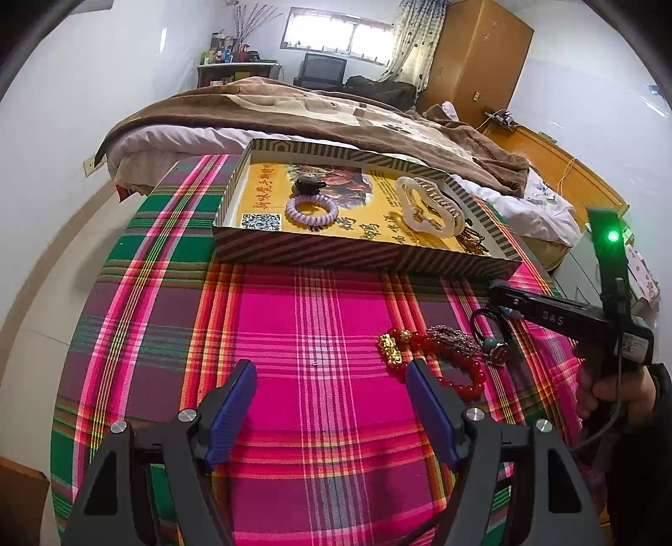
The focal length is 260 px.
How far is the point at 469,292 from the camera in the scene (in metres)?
0.238

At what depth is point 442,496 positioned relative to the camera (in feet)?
0.359

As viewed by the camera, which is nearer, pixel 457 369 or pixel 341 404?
pixel 341 404

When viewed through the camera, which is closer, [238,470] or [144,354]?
[238,470]

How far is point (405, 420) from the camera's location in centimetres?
14.2

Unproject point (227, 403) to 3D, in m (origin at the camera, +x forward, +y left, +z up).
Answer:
(0.079, 0.037, -0.039)

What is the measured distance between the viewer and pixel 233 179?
22.6 cm

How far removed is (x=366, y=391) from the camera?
0.496ft

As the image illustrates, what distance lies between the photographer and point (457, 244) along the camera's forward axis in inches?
11.26

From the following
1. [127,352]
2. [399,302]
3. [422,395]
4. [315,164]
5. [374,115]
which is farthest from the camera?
[374,115]

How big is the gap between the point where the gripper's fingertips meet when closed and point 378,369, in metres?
0.046

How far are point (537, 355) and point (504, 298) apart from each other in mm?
75

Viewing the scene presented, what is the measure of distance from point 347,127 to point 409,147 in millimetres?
230

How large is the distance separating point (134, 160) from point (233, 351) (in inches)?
27.41

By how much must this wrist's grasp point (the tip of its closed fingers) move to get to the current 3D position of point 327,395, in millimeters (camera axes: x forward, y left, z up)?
(14, 3, -25)

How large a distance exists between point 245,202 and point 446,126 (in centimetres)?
193.2

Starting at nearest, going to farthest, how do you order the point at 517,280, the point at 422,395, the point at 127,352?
the point at 422,395 → the point at 127,352 → the point at 517,280

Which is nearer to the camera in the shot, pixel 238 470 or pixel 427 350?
pixel 238 470

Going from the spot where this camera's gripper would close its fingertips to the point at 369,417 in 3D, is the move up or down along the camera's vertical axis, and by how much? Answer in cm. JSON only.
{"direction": "down", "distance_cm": 3.8}

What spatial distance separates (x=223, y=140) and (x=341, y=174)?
393 millimetres

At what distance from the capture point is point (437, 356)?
179 millimetres

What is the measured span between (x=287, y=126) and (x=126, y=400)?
72.6cm

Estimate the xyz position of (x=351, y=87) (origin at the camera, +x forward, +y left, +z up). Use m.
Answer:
(1.854, -0.172, 1.936)

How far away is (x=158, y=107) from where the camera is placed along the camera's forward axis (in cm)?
47.4

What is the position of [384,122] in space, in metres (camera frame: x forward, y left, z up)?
(1.070, -0.256, 0.863)

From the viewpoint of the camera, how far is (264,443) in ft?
0.386

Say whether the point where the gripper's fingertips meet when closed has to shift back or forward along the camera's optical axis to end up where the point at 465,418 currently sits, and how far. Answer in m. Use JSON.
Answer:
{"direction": "back", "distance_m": 0.060}
